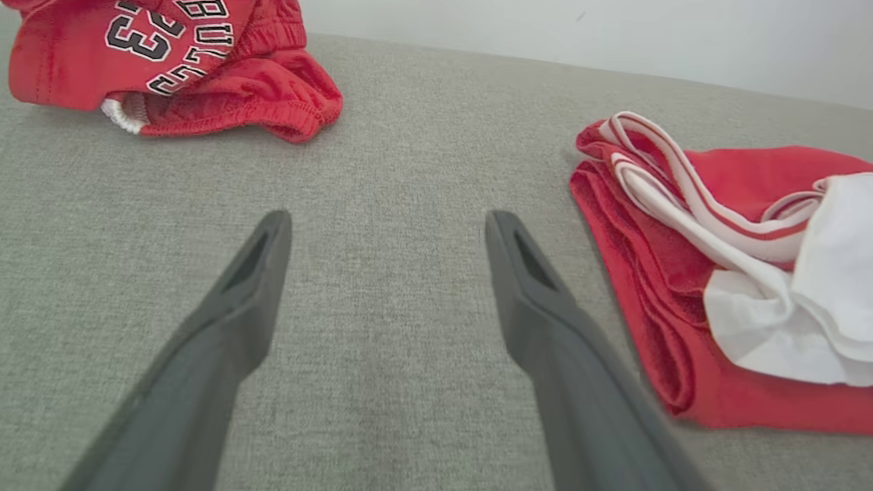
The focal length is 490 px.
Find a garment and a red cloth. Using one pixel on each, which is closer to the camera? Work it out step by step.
Garment: at (160, 37), depth ≈ 22.9 cm
Red cloth: at (709, 391), depth ≈ 16.5 cm
Depths: 16.5 < 22.9
Closer: red cloth
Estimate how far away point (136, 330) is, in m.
0.166
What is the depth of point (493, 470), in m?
0.150
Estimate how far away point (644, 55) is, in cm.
61.8
